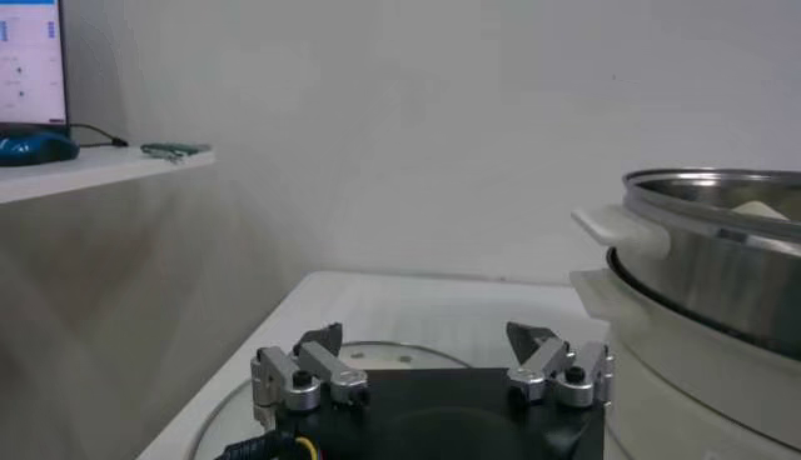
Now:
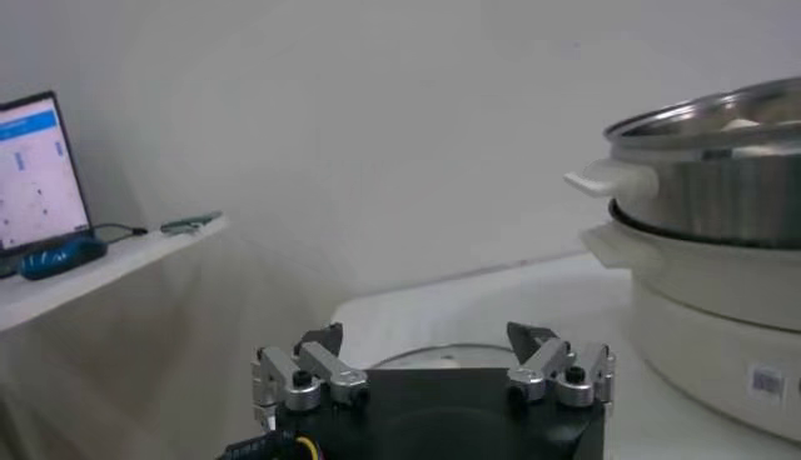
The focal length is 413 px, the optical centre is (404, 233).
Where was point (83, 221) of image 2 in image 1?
[60, 115]
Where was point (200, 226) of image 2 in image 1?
[184, 156]
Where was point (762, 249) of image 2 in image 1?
[757, 346]
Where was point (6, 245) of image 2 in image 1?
out of view
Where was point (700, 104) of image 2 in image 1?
[724, 175]
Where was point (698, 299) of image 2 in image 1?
[673, 373]
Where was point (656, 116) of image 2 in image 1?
[678, 175]
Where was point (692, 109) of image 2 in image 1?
[716, 177]
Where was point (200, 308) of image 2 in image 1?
[165, 237]
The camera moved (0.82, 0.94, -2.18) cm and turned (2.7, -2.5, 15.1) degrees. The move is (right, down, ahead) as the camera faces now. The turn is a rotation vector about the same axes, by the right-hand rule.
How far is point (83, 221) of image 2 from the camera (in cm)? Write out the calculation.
Same point in image 1: (60, 115)
Lens distortion: small
With the camera's turn undone = (60, 115) rotated by (-2.7, 2.5, -15.1) degrees = (76, 226)
Parallax in x = 76 − 83 = -7 px, too small to triangulate
Depth by eye ≈ 67.6 cm
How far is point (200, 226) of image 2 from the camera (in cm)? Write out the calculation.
Same point in image 1: (184, 156)
Lens distortion: small
With the camera's turn undone = (184, 156) rotated by (-2.7, 2.5, -15.1) degrees = (198, 233)
Parallax in y = 233 − 226 = 7 px, too small to triangulate
Depth by eye ≈ 55.5 cm
